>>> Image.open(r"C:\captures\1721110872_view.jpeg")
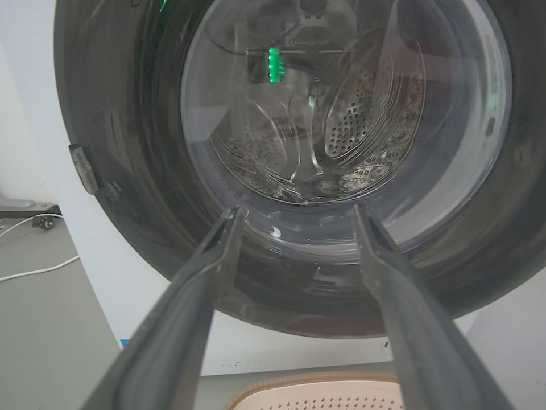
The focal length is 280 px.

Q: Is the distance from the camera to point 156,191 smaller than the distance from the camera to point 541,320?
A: Yes.
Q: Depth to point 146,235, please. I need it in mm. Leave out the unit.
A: 324
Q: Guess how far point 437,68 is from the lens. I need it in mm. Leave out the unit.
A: 288
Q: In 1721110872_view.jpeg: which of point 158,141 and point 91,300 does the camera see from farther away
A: point 91,300
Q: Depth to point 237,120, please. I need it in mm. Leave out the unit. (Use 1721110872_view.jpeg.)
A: 335
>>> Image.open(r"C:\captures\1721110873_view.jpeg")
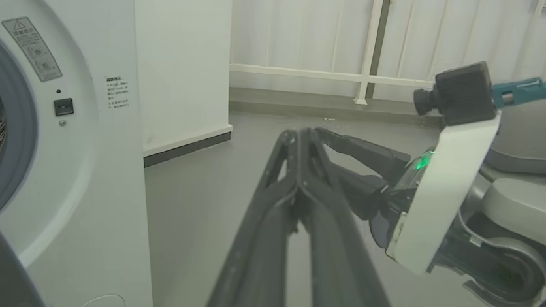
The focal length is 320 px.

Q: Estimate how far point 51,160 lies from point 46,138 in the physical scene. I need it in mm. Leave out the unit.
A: 32
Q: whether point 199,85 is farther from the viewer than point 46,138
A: Yes.
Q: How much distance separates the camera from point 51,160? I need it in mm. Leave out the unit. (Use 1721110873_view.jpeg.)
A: 475
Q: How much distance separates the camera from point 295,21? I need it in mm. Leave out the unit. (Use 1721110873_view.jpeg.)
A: 1753
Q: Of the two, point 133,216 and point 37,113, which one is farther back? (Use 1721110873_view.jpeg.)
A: point 133,216
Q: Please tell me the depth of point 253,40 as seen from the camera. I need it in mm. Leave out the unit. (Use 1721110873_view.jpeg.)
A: 1849
